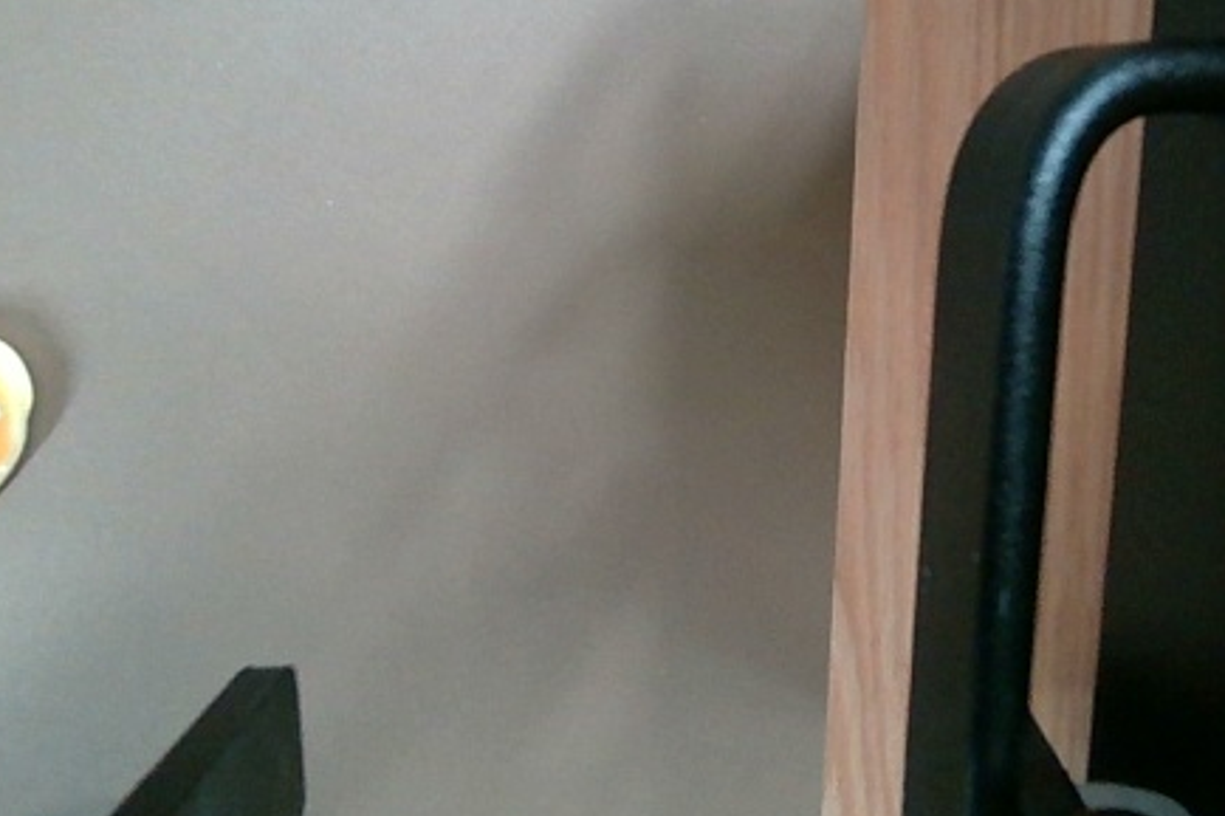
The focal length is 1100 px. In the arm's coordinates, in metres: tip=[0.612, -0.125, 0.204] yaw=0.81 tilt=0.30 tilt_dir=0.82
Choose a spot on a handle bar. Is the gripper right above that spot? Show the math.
Handle bar: pixel (1003, 433)
Going straight down, the gripper lands at: (471, 346)
Error right in the picture ≈ 0.022 m
Error up in the picture ≈ 0.048 m (measured parallel to the ground, though from here the point appears below the landing spot)
Picture right, in the arm's axes = (cos(yaw), sin(yaw)) = (cos(0.81), sin(0.81)) = (0.689, 0.724)
Picture up, in the arm's axes = (-sin(yaw), cos(yaw)) = (-0.724, 0.689)
Move = error right × picture right + error up × picture up = 0.022 × (0.689, 0.724) + 0.048 × (-0.724, 0.689) = (-0.020, 0.049) m
New position = tip + move = (0.612, -0.125) + (-0.020, 0.049) = (0.592, -0.076) m
Length of the move = √((-0.020)² + 0.049²) = 0.053 m
Lined up (within 0.02 m)? 0.053 ≥ 0.02, so no
